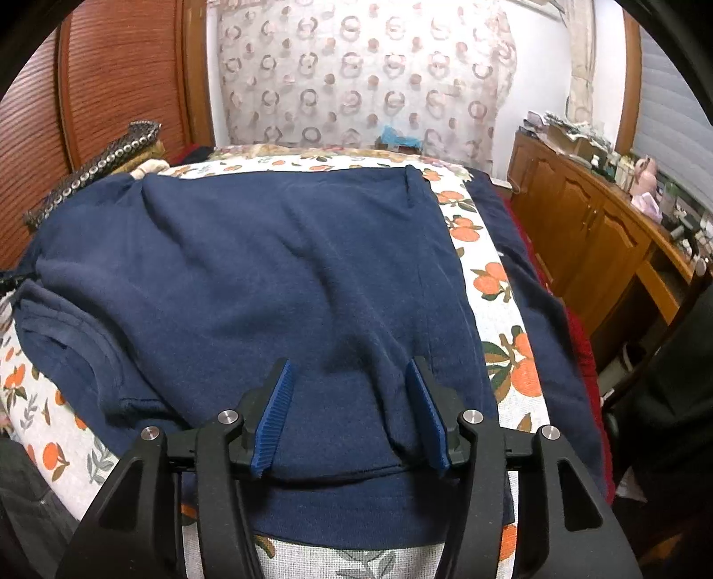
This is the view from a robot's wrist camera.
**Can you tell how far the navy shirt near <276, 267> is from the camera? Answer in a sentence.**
The navy shirt near <276, 267> lies at roughly 6.7 in from the camera.

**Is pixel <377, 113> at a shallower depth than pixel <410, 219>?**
Nope.

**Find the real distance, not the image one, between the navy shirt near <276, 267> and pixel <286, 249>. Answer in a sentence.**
Pixel <286, 249> lies at a distance from the navy shirt near <276, 267> of about 0.8 in.

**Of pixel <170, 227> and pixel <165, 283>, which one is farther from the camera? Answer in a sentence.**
Out of pixel <165, 283> and pixel <170, 227>, the one further from the camera is pixel <170, 227>.

